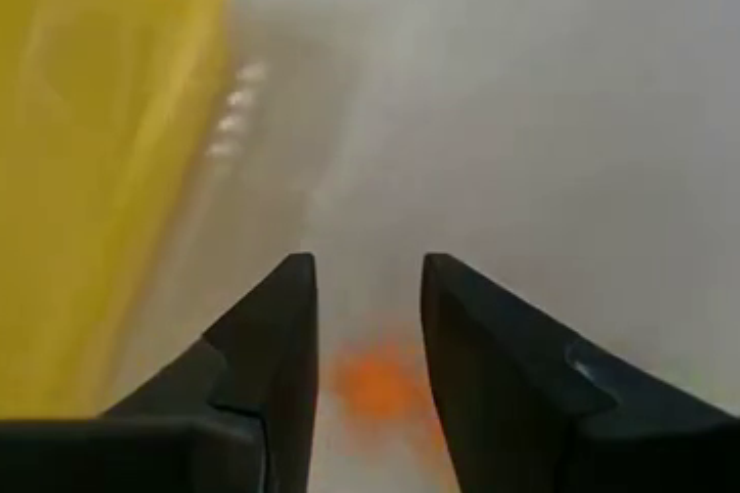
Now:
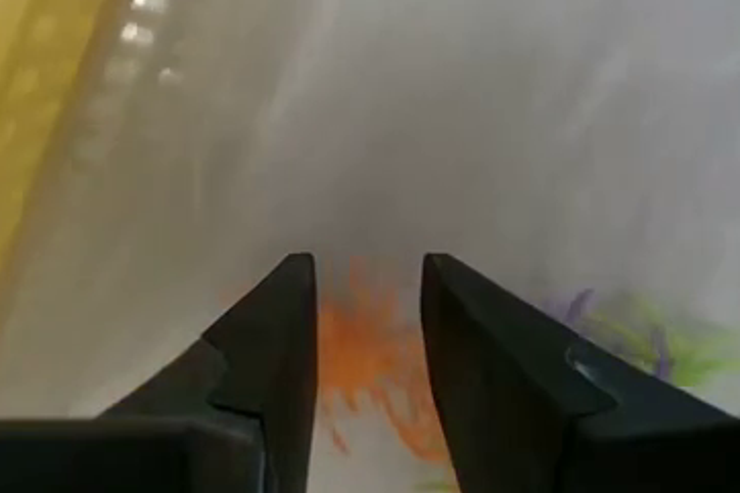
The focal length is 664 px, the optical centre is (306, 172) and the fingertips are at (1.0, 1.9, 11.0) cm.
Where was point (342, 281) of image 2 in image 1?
[378, 329]
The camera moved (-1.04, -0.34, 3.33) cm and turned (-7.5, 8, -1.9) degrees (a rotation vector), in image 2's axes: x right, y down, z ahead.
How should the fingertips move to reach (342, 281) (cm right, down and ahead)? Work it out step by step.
Match in image 1: (378, 329)
Lens distortion: small
Without the rotation = (378, 329) rotated by (7.5, -8, 1.9) degrees = (281, 240)
Disparity in x = 281 − 342 = -61 px
Pixels from centre = 281 − 306 = -25 px
Depth = (focal length × move right − pixels from centre × move ahead) / disparity = (664 × (-1.04) − (-25) × 3.33) / (-61) = (-690.56 − (-83.25)) / (-61) = -607.31 / (-61) = 10.0 cm
Right of the camera = (x − centre x) × depth / focal length = (342 − 306) × 10.0 / 664 = 0.5 cm
Down from the camera = (y − centre y) × depth / focal length = (281 − 172) × 10.0 / 664 = 1.6 cm
Offset = (right, down, depth) − fingertips = (0.5, 1.6, 10.0) − (1.0, 1.9, 11.0) = (-0.5, -0.3, -1.0) cm
Between the fingers? yes
